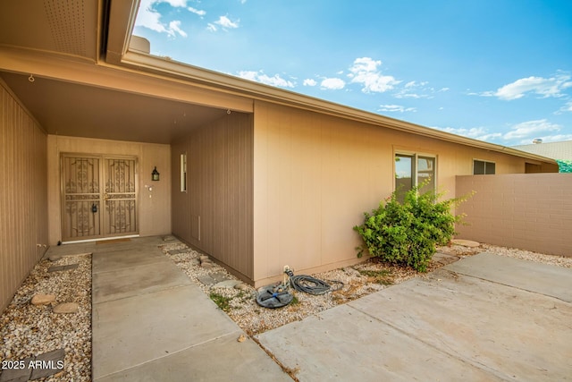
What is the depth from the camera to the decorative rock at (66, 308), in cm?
274.8
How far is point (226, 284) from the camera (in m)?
3.53
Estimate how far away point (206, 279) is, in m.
3.73
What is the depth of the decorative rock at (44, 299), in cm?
290.2
